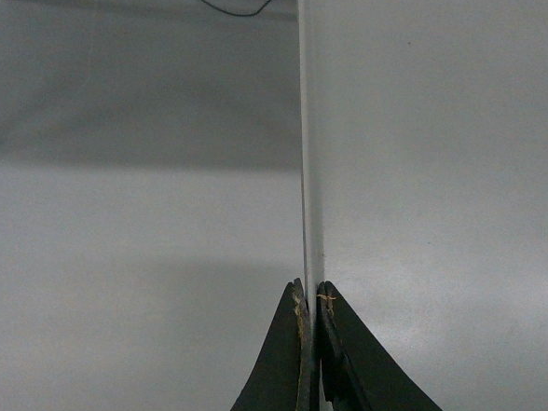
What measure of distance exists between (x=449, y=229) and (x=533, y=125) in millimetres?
58

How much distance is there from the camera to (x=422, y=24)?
5.74 inches

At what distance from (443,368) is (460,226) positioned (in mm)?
45

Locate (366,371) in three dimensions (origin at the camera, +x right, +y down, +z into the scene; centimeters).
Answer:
(1.7, 3.0, 6.8)

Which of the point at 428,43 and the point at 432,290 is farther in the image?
the point at 428,43

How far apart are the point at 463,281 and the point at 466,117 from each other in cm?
6.0

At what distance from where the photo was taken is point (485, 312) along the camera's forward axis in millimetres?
112

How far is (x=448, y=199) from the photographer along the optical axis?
0.12 m

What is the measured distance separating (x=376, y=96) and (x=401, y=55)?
0.02 m

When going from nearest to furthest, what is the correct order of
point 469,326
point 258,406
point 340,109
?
point 258,406 → point 469,326 → point 340,109

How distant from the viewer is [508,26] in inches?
5.96

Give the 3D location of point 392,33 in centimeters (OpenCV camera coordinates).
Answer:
(4.5, -6.6, 14.4)

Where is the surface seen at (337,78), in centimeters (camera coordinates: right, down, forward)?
(2.3, -4.6, 13.7)

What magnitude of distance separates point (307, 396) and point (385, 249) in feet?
0.17

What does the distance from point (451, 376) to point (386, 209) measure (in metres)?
0.05

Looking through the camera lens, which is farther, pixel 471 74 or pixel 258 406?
pixel 471 74

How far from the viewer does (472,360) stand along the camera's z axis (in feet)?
0.36

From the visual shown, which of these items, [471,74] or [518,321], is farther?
[471,74]

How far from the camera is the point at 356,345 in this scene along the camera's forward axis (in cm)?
7.4

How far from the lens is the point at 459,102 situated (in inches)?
5.43

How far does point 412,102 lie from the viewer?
132 millimetres

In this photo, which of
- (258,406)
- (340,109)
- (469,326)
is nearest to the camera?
(258,406)

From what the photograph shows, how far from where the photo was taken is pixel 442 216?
12.2 cm
